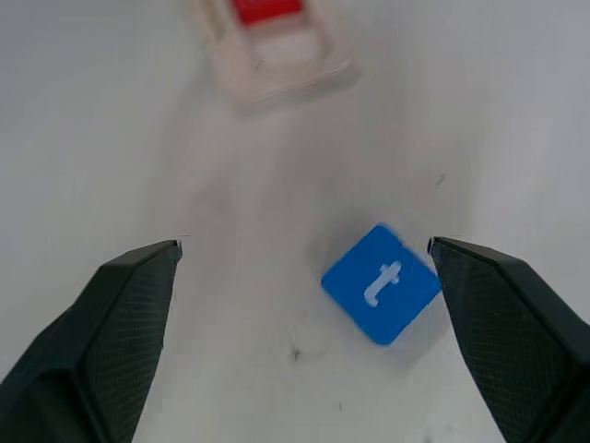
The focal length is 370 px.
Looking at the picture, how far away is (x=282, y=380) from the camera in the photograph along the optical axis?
14.3 centimetres

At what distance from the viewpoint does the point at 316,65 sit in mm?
174

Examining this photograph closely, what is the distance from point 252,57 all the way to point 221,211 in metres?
0.075

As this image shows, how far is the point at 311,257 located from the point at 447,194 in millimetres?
69

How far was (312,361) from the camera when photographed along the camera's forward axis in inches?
5.73

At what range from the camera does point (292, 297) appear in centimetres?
15.3

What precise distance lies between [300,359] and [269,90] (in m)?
0.120

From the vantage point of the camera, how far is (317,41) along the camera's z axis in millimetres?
176

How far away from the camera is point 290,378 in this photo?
0.471 ft

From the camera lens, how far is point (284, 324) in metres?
0.150

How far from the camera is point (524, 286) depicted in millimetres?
67

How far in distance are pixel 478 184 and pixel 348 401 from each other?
0.366ft

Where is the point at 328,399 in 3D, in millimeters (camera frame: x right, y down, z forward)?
(15, 69, 141)

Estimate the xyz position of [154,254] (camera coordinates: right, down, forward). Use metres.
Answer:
(-0.032, 0.008, 0.087)

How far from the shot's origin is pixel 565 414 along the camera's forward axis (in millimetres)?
60

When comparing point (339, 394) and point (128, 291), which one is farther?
point (339, 394)

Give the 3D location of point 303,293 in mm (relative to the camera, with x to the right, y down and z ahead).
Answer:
(6, 31, 153)

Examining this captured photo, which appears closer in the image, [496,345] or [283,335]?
[496,345]

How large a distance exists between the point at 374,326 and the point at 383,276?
1.8 cm

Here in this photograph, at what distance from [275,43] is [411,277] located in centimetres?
12.5

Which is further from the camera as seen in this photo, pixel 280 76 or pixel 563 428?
pixel 280 76
